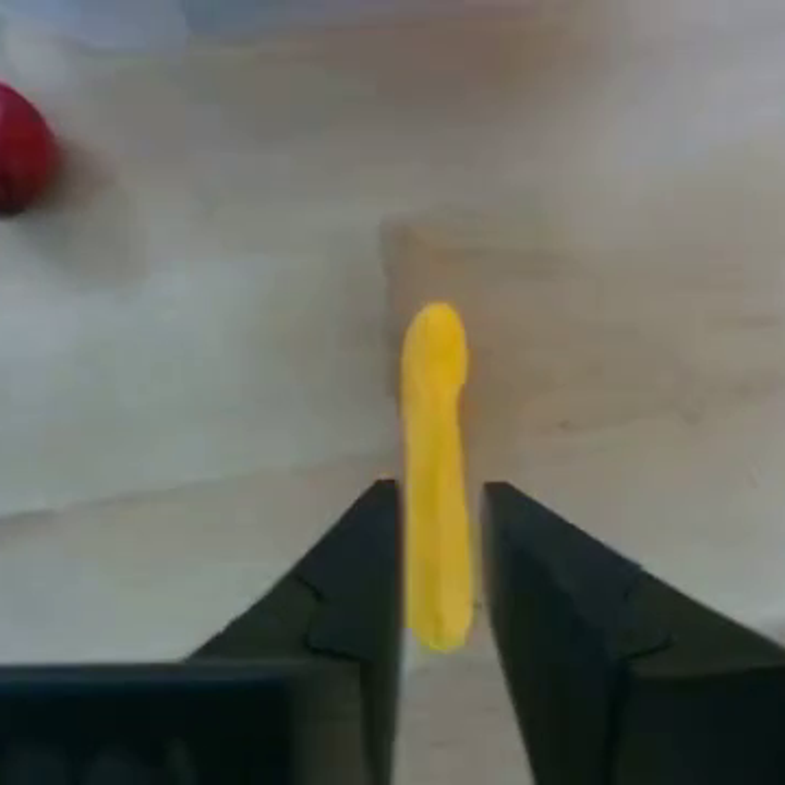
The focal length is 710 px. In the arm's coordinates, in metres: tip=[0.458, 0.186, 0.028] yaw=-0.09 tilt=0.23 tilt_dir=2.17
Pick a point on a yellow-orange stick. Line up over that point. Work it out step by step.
Yellow-orange stick: pixel (439, 463)
Spot straight below the gripper: (469, 467)
Error right in the picture ~ -0.005 m
Error up in the picture ~ 0.001 m
Picture right, in the arm's axes = (cos(yaw), sin(yaw)) = (cos(-0.09), sin(-0.09)) = (0.996, -0.090)
Picture up, in the arm's axes = (-sin(yaw), cos(yaw)) = (0.090, 0.996)
Move = error right * picture right + error up * picture up = -0.005 * (0.996, -0.090) + 0.001 * (0.090, 0.996) = (-0.005, 0.001) m
Goal = tip + move = (0.458, 0.186) + (-0.005, 0.001) = (0.453, 0.187) m
Distance to move = sqrt((-0.005)**2 + 0.001**2) = 0.005 m
Lined up already (within 0.02 m)? 0.005 < 0.02, so yes
